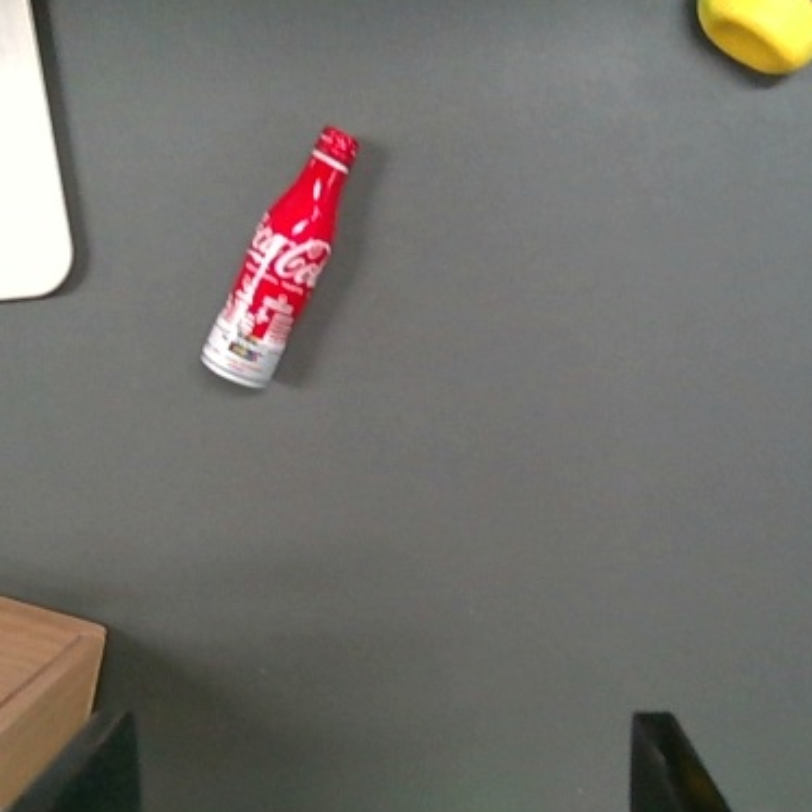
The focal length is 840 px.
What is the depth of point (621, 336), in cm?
62.9
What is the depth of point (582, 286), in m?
0.623
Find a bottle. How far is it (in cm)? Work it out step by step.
Position in the image: (290, 249)
Edges: (229, 380), (343, 133)
Size in pixels = sqrt((343 - 229)**2 + (380 - 133)**2) = 272 px
Actual size ~ 18.8 cm
Depth = focal length * actual size / size in pixels = 840 * 18.8 / 272 = 58.1 cm
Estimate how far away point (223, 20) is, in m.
0.597
